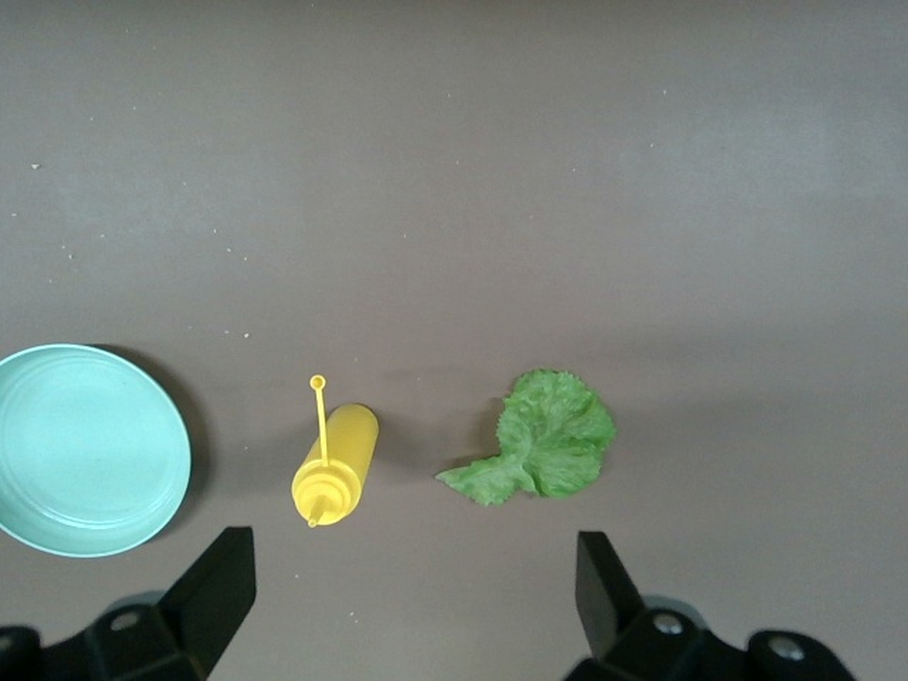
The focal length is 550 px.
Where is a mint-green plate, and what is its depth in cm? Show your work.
Location: (95, 457)
Edge pixels: (95, 348), (95, 555)
Size in pixels = 555 - 348 = 207 px
Real size ≈ 19.3 cm
Distance from the camera = focal length * real size / size in pixels = 550 * 19.3 / 207 = 51.3 cm
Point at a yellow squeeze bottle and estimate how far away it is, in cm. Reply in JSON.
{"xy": [329, 481], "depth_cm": 36.8}
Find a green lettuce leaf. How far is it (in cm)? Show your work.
Location: (556, 429)
Edge pixels: (494, 504), (589, 389)
Size in pixels = sqrt((589 - 494)^2 + (504 - 389)^2) = 149 px
Real size ≈ 14.2 cm
Distance from the camera = focal length * real size / size in pixels = 550 * 14.2 / 149 = 52.4 cm
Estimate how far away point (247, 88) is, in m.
0.462
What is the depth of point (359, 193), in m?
0.481
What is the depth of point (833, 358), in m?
0.525
